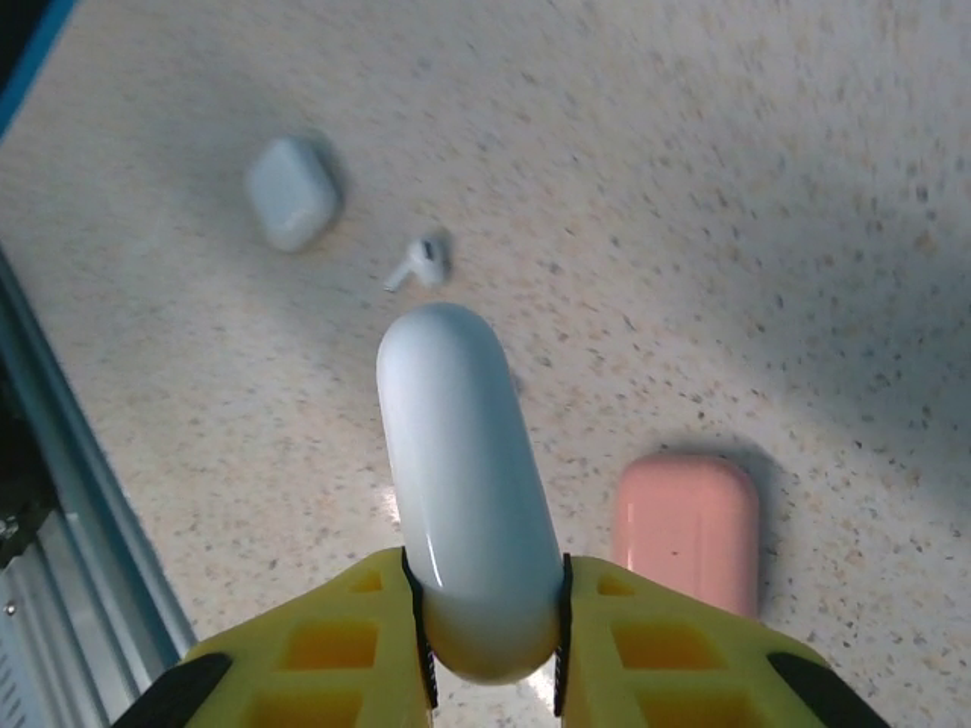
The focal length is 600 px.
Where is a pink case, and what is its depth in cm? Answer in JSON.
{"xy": [688, 525], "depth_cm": 18.0}
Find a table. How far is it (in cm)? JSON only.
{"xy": [789, 182], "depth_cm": 20.3}
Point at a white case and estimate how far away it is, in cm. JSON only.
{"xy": [465, 455], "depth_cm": 8.2}
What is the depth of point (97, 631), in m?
0.34
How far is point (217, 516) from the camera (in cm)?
30.9
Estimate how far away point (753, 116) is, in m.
0.21
